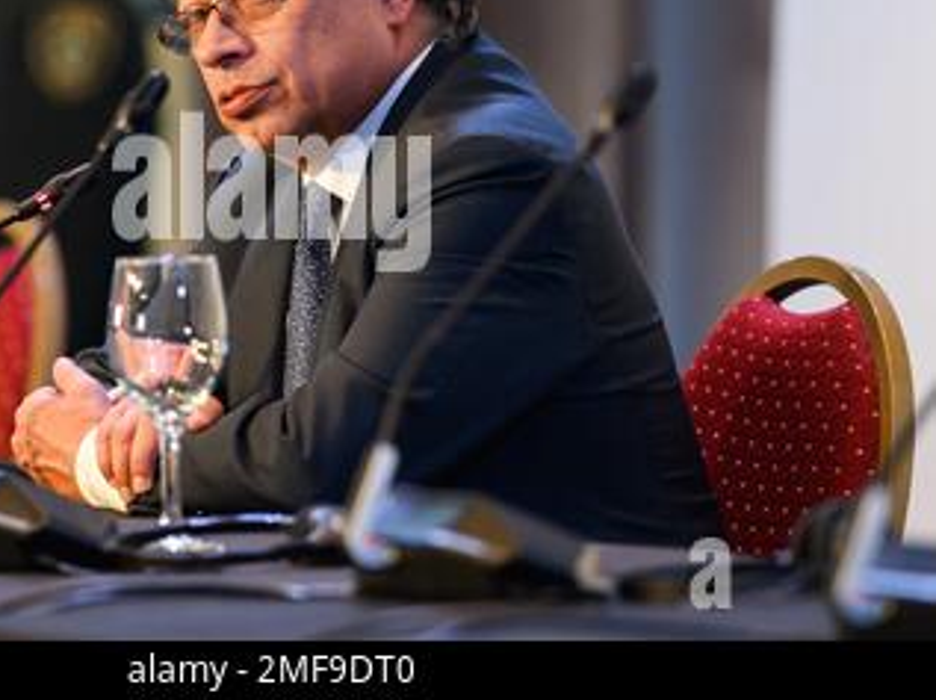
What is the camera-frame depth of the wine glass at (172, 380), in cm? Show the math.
Opposite edges: (168, 253), (168, 552)
Actual span across the line of sight ~ 23.7 cm
Span in pixels = 552 - 253 = 299 px
Focal length ~ 5130 px
Distance from the camera = focal length * actual span / span in pixels = 5130 * 23.7 / 299 = 406.6 cm
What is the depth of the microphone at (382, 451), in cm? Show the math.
Opposite edges: (635, 67), (355, 570)
Actual span across the line of sight ~ 39.4 cm
Span in pixels = sqrt((635 - 355)**2 + (570 - 67)**2) = 576 px
Distance from the camera = focal length * actual span / span in pixels = 5130 * 39.4 / 576 = 350.9 cm
